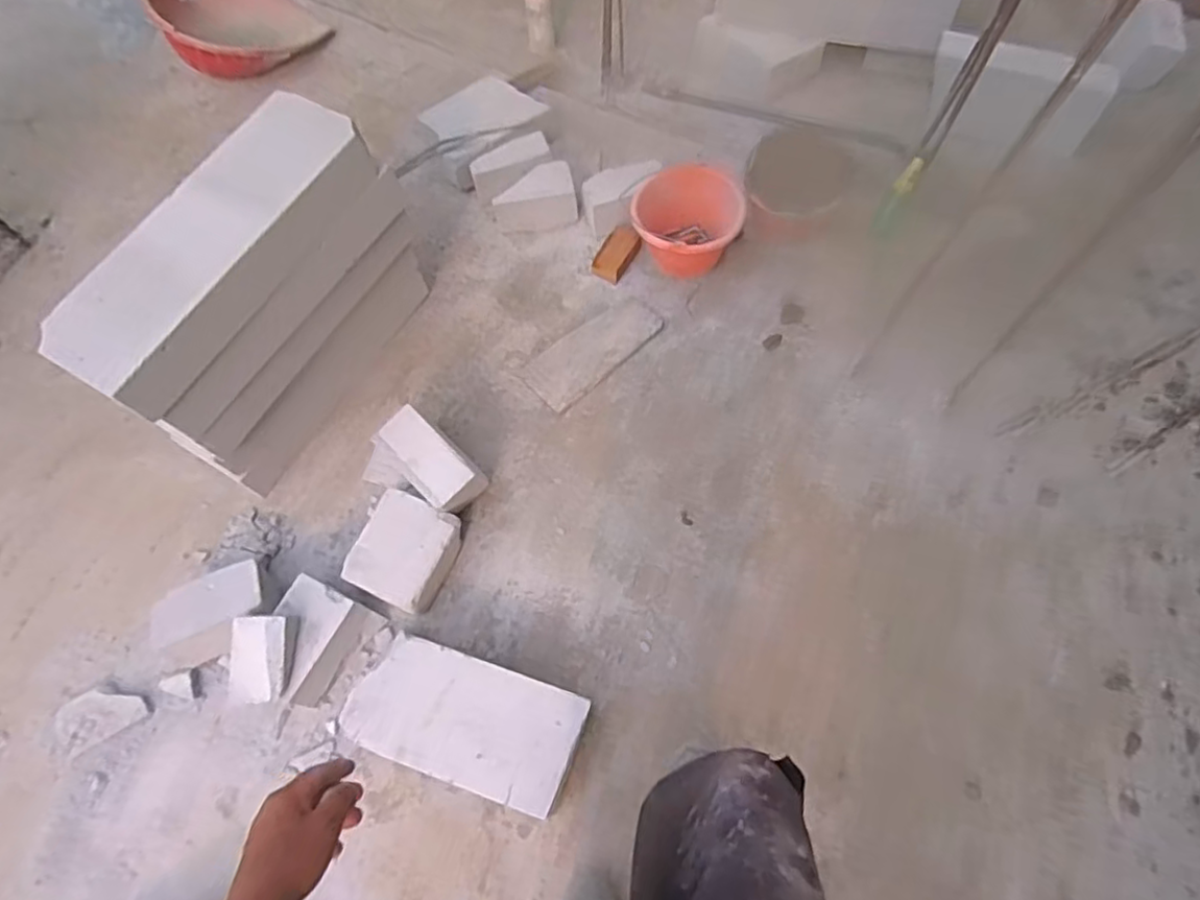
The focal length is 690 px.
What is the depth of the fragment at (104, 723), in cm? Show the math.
Edges: (59, 743), (141, 697)
True span: about 17.7 cm
Apparent span = sqrt((141 - 59)^2 + (743 - 697)^2) = 94 px
Distance from the camera = focal length * true span / apparent span = 690 * 17.7 / 94 = 129.9 cm
